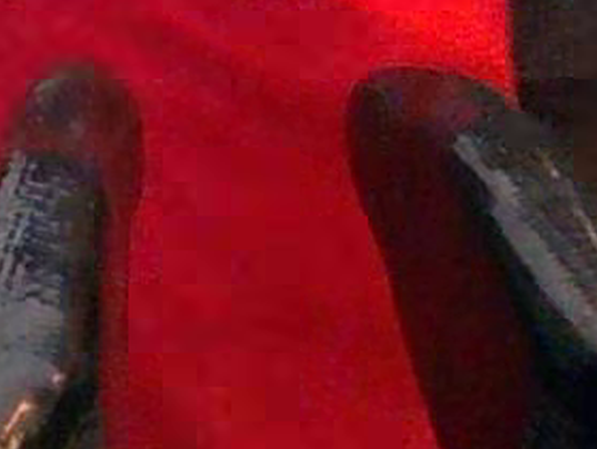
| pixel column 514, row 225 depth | 6.9 cm |
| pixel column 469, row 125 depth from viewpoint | 7.6 cm |
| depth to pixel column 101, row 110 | 8.2 cm |
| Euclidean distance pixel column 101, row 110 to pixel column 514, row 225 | 3.9 cm |
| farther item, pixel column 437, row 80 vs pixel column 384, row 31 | pixel column 384, row 31 |
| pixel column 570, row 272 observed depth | 6.6 cm |
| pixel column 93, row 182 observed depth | 7.0 cm |
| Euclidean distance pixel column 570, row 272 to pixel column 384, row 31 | 12.4 cm |
